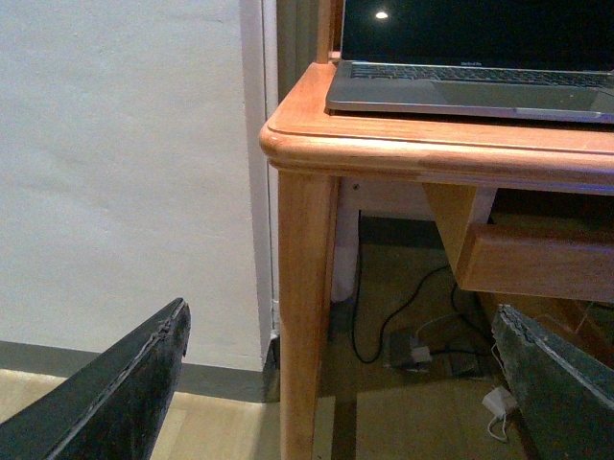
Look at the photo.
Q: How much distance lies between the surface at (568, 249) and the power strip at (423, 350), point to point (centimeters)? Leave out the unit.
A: 86.7
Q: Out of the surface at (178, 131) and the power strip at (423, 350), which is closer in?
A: surface at (178, 131)
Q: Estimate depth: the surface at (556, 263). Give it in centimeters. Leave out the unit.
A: 26.5
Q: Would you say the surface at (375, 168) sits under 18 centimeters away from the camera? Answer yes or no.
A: no
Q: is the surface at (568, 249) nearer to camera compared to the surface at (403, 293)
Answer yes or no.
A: yes
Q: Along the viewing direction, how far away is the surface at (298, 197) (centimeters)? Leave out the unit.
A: 28.7
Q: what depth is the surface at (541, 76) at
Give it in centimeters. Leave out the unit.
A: 41.1
